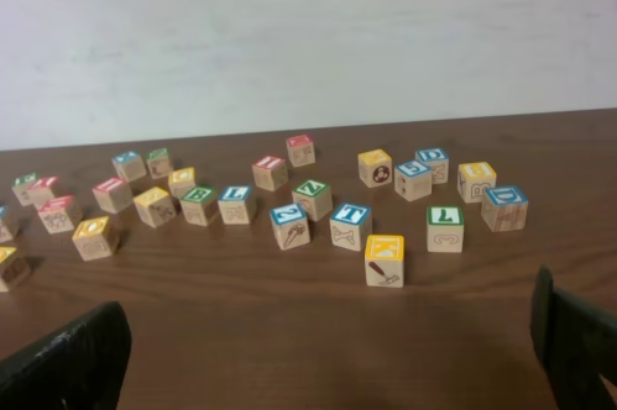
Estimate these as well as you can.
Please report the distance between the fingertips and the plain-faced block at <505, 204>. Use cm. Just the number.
30.6

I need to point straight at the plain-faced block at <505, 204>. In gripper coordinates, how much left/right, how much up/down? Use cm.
right: 16.1, down: 9.0

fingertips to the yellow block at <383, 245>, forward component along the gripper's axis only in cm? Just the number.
20.3

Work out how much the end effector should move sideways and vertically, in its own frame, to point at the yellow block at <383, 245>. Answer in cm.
right: 4.9, down: 10.7

